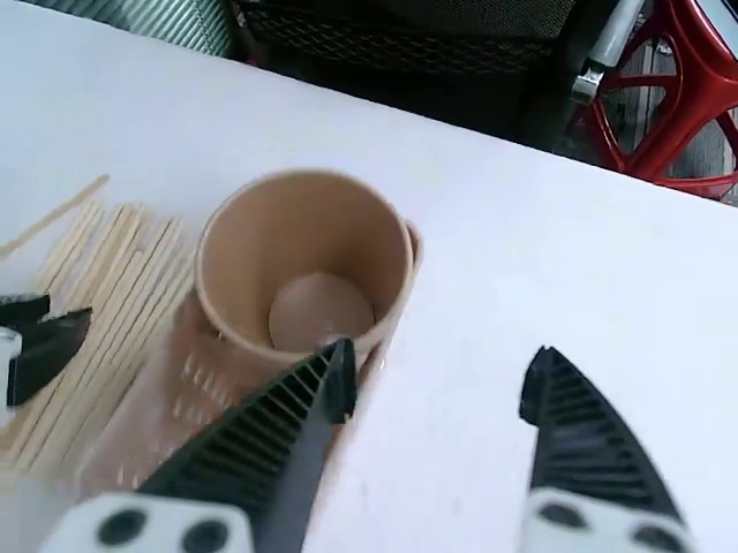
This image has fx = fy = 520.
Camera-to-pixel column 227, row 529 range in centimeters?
7.3 centimeters
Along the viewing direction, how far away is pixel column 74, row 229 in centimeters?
39.8 centimeters
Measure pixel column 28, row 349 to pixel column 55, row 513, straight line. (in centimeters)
13.2 centimeters
